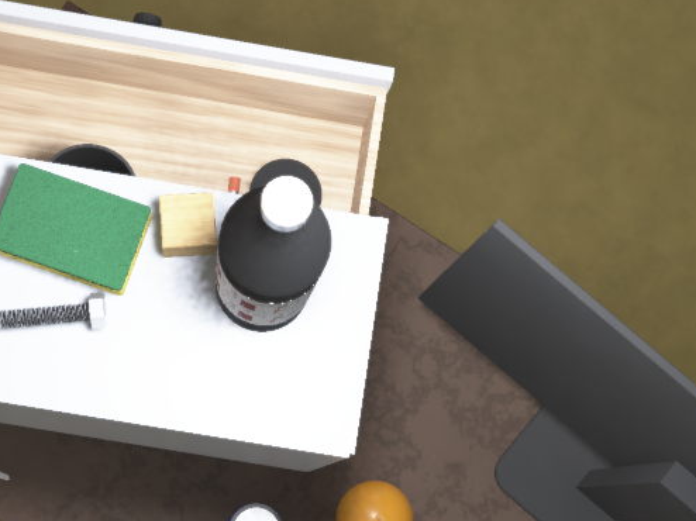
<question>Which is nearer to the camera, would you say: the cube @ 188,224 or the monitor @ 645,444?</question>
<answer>The cube.</answer>
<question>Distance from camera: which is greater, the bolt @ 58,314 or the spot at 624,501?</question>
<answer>The spot at 624,501.</answer>
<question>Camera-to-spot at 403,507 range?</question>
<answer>About 1.39 m.</answer>
